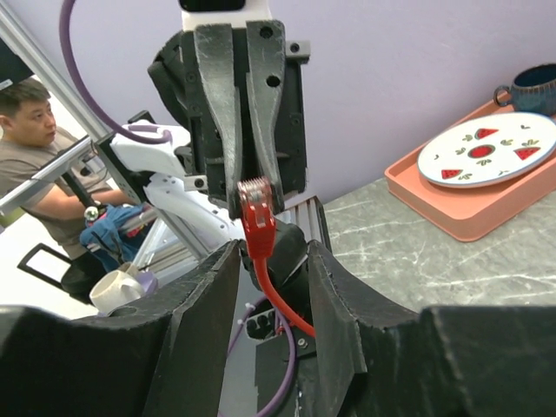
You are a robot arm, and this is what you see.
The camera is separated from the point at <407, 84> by 0.653 metres.
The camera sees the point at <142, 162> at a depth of 0.455 metres.
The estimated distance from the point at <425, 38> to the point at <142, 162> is 0.532 metres.
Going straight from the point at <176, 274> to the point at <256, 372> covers 0.417 metres.
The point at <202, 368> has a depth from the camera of 0.088 metres.
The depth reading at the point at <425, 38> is 0.614 metres.
